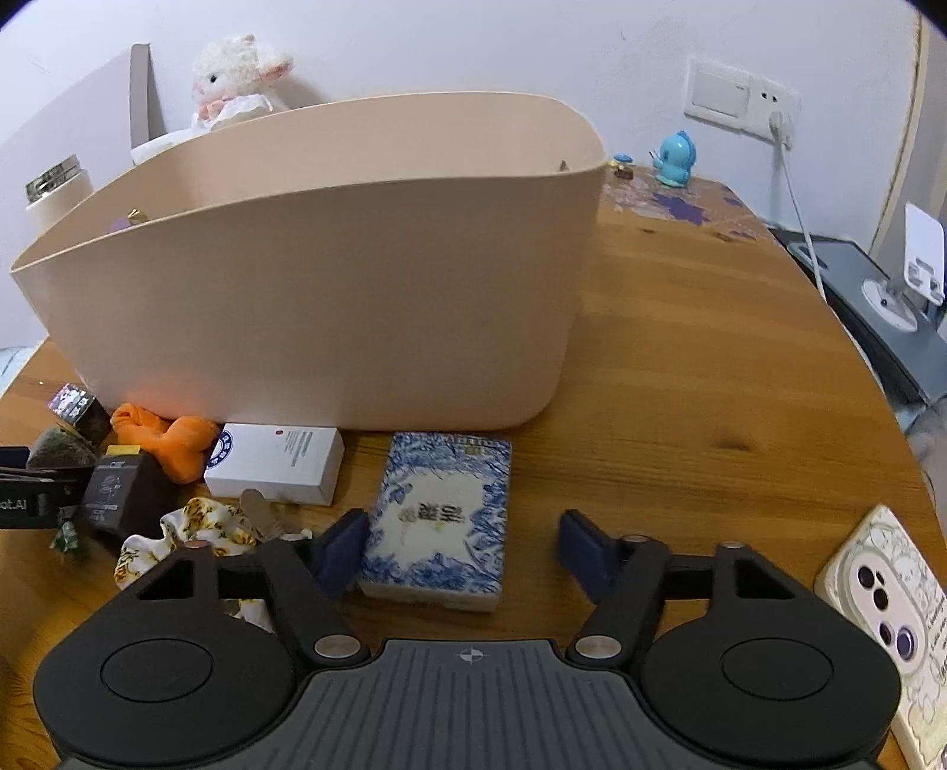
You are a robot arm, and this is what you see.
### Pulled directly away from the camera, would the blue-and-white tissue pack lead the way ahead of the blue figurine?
no

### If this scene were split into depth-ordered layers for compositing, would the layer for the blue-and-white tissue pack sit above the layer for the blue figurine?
yes

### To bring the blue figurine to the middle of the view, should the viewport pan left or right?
right

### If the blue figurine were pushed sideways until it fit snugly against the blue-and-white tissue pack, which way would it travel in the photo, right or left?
left

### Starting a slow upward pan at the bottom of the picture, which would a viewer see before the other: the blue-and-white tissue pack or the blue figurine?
the blue-and-white tissue pack

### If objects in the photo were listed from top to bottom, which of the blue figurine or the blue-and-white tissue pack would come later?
the blue-and-white tissue pack

